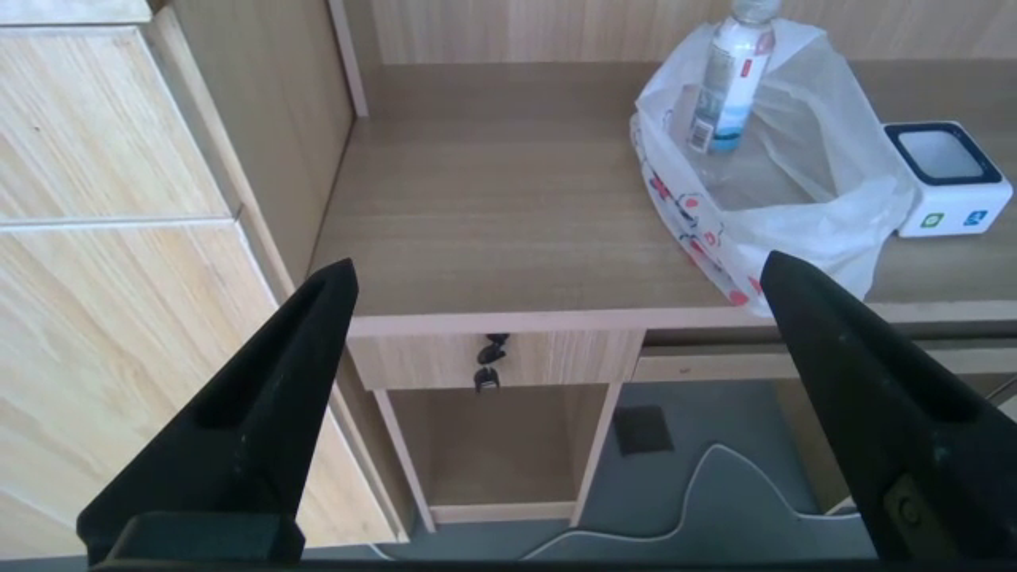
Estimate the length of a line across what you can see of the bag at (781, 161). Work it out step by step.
Physical size ≈ 21.6 cm
Endpoints: (666, 224), (873, 112)
Size in the image = √((873 − 666)² + (224 − 112)²) = 235 px
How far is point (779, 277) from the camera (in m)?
0.121
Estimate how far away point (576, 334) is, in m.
0.501
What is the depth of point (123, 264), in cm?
39.5
